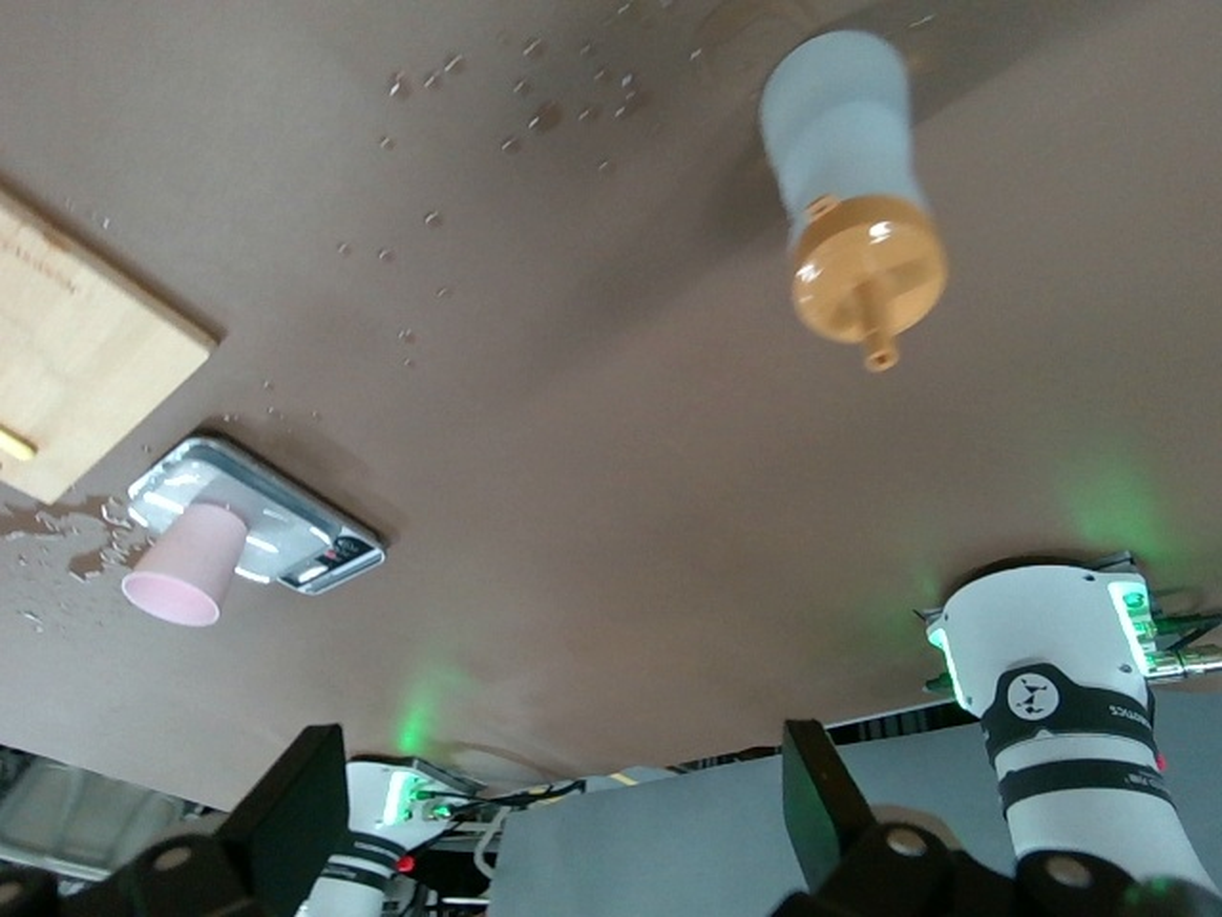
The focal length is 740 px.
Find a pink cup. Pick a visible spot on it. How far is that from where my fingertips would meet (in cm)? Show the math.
Where the fingertips would meet: pixel (566, 730), depth ≈ 16.4 cm
Pink cup: pixel (180, 581), depth ≈ 57.0 cm
Ahead = object depth - fingertip depth = 57.0 - 16.4 = 40.6 cm
Right of the fingertips ≈ -32.7 cm
Down from the fingertips ≈ 3.4 cm
Straight-line distance = sqrt(ahead^2 + right^2 + down^2) = sqrt(40.6^2 + (-32.7)^2 + 3.4^2) = 52.2 cm
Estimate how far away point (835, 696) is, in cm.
88.2
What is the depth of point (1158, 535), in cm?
59.8
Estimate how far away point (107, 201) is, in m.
0.463
